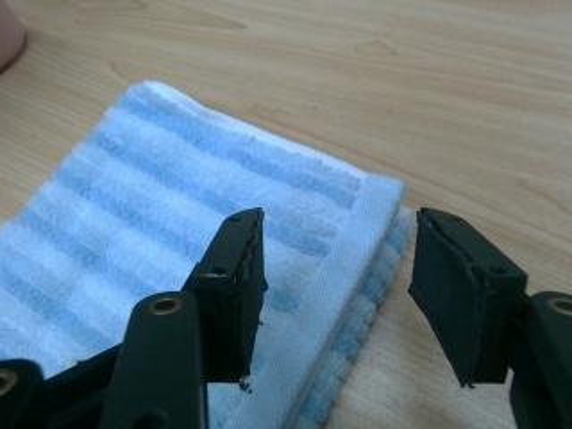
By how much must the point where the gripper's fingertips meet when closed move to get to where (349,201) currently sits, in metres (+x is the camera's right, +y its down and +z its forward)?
(0.005, -0.011, 0.006)

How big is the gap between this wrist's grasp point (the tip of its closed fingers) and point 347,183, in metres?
0.019

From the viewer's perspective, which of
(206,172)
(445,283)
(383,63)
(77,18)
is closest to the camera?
(445,283)

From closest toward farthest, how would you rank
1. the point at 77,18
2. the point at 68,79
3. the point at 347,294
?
the point at 347,294 → the point at 68,79 → the point at 77,18

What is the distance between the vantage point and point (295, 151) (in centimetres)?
13.2

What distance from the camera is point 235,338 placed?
0.237 feet

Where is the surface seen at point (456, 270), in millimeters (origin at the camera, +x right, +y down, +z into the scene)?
(34, 11, 75)

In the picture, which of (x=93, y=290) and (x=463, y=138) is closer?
(x=93, y=290)

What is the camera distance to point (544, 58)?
168 millimetres

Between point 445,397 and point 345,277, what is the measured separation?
0.045 meters

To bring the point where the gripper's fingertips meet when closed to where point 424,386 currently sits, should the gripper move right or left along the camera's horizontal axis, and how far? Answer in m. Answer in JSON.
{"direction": "right", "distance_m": 0.025}

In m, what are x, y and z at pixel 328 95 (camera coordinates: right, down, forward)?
(0.019, -0.054, 0.176)

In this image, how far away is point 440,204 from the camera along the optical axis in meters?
0.139

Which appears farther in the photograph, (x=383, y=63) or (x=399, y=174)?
(x=383, y=63)

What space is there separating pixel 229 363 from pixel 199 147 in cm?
8.9

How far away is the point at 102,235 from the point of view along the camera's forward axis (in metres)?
0.133

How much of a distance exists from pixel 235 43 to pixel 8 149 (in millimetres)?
121

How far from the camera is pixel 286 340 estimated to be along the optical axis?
0.336ft

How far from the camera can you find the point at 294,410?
9.7 cm

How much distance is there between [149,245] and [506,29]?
0.617 feet

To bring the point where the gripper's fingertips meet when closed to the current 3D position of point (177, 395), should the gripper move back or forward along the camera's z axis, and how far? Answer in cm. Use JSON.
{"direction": "back", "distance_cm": 6.2}

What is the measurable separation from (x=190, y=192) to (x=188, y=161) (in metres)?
0.013

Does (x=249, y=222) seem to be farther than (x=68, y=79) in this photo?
No

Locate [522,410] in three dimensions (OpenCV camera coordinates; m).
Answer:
(0.041, 0.034, 0.064)

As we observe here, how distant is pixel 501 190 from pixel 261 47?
0.443 feet

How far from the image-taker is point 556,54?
0.551ft

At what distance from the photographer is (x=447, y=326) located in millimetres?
81
